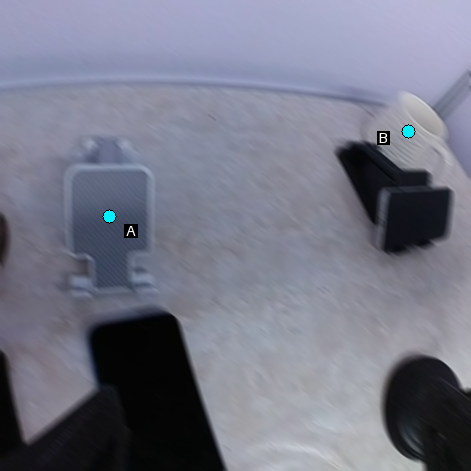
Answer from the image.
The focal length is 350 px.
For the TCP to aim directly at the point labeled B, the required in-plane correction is 7.5 inches right and 0.6 inches up.
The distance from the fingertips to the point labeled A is 7.8 inches.
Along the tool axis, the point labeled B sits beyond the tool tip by 15.4 inches.
